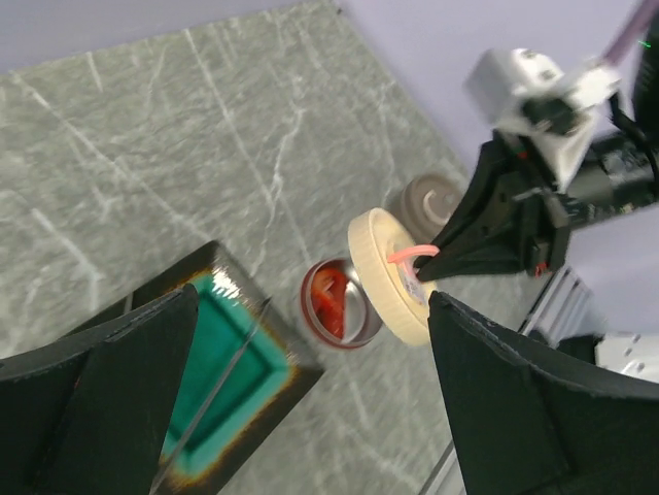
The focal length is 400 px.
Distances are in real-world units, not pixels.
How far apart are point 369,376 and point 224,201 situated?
0.969ft

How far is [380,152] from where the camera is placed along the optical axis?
691 millimetres

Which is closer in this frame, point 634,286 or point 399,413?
point 399,413

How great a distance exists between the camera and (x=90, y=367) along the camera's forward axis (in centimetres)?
8.3

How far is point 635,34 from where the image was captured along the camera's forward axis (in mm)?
181

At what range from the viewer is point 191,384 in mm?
419

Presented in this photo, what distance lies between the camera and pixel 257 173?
56.4 centimetres

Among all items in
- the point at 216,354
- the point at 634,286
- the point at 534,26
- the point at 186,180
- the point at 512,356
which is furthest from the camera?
the point at 634,286

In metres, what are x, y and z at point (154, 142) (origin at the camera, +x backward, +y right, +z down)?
(-0.513, -0.221, -0.137)

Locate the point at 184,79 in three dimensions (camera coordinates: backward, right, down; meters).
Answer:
(-0.568, -0.203, -0.241)

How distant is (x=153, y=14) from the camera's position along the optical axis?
1.805 feet

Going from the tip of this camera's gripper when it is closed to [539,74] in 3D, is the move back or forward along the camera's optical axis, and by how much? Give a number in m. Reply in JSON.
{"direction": "forward", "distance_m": 0.050}

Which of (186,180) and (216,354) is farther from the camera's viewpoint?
(186,180)

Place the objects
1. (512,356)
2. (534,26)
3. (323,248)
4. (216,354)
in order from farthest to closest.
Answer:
(534,26), (323,248), (216,354), (512,356)

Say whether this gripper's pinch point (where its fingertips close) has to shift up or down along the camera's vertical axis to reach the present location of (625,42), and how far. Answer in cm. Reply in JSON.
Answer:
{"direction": "up", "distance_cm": 11.1}

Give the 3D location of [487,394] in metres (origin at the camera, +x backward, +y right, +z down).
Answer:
(-0.095, 0.038, 0.034)

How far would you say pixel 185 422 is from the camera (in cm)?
40.4

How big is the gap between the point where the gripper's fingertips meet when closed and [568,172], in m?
0.172

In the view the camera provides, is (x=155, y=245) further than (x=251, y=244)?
No

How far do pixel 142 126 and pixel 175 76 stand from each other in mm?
101

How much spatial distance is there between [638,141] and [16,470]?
0.317 meters

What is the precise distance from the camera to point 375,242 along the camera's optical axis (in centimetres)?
28.9

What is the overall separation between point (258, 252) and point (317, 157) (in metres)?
0.193

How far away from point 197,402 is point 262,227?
22.8 cm

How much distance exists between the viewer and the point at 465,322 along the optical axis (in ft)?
0.365

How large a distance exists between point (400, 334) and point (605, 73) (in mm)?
192

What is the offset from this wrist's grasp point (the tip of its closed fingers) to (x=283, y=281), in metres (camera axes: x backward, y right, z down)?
(-0.372, -0.051, 0.022)
